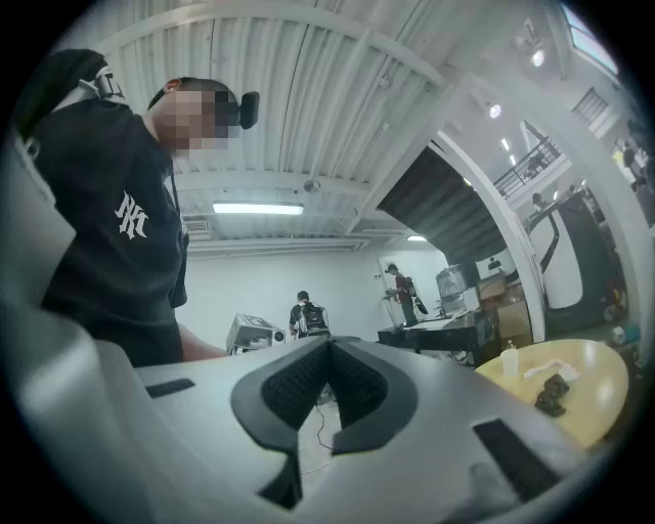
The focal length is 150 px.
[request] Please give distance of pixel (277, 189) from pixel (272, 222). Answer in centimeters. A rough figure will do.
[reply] The Euclidean distance from pixel (277, 189) to pixel (272, 222) measures 80 cm.
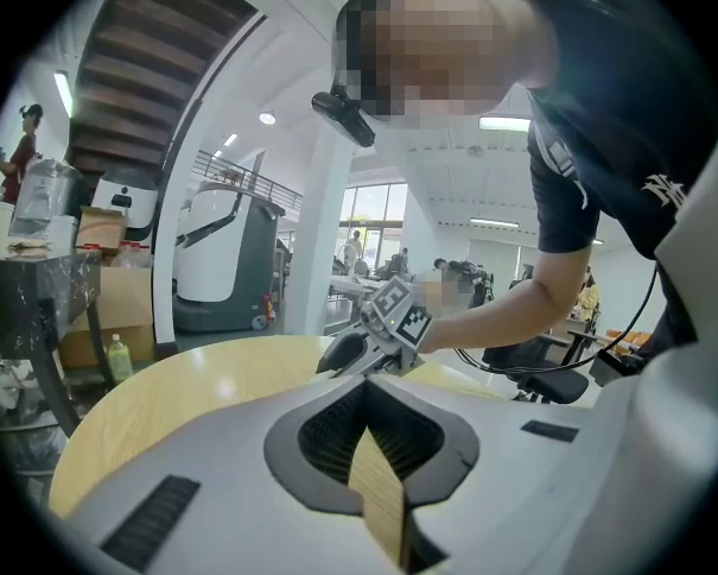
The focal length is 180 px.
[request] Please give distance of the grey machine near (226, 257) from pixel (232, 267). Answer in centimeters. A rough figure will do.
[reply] The Euclidean distance from the grey machine near (226, 257) to pixel (232, 267) measures 8 cm.
